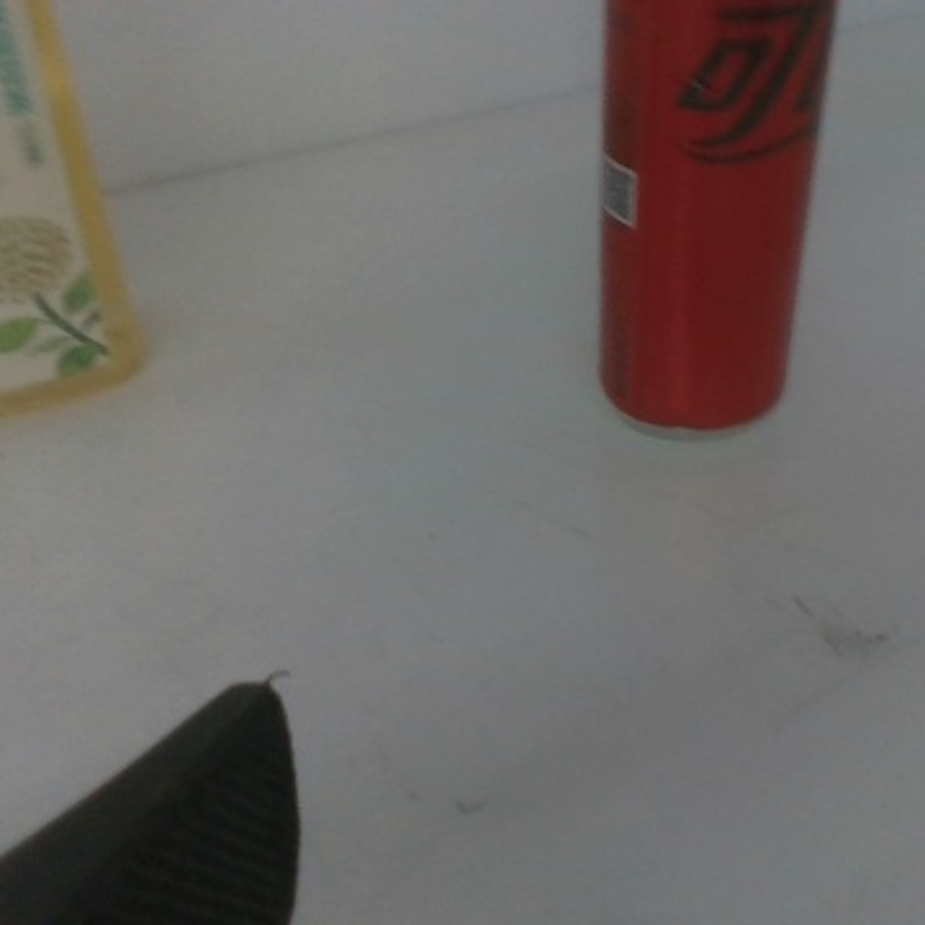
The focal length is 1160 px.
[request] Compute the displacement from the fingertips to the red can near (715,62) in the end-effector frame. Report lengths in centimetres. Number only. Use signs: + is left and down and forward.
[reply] [-2.2, -6.3, 17.6]
